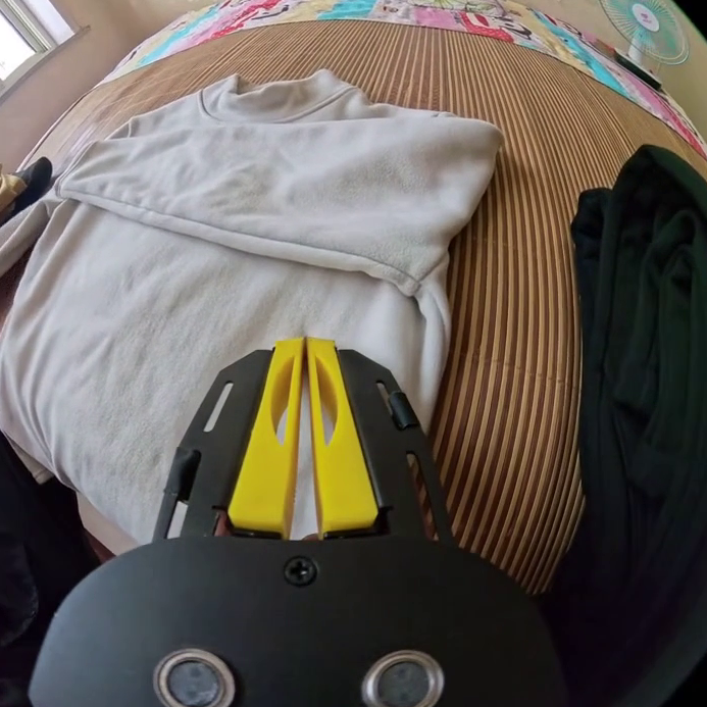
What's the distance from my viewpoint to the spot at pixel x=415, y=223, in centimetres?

15.9 cm

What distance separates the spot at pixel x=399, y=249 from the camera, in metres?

0.155 m

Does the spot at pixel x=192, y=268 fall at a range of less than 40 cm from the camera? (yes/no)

Yes

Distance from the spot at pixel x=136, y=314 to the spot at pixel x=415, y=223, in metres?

0.198 m

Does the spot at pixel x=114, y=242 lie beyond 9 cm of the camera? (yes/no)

Yes

